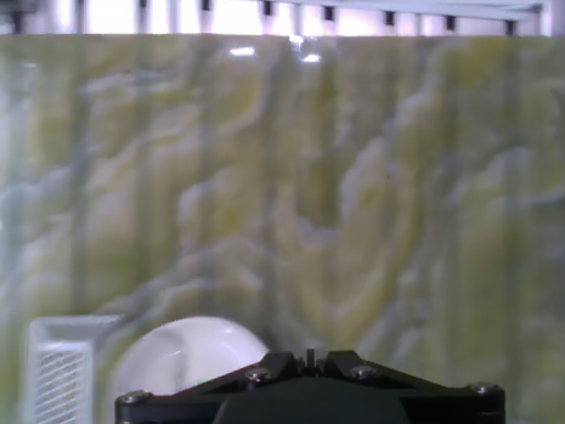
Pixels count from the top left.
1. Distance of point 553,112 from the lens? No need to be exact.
35 cm
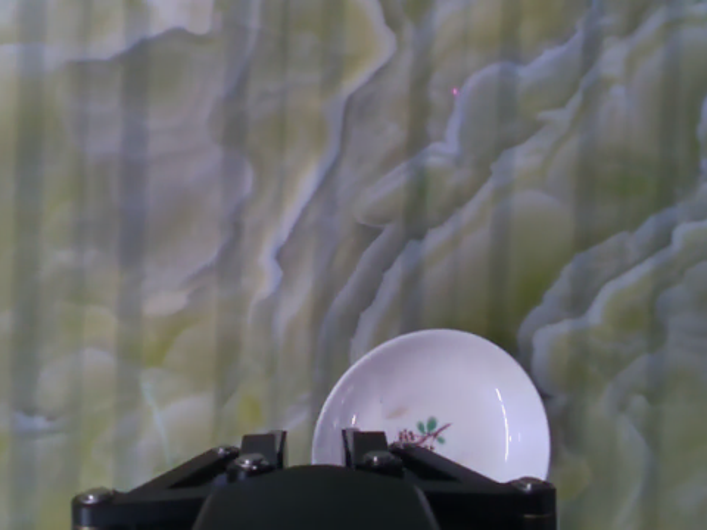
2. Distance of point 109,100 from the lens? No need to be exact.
26 cm
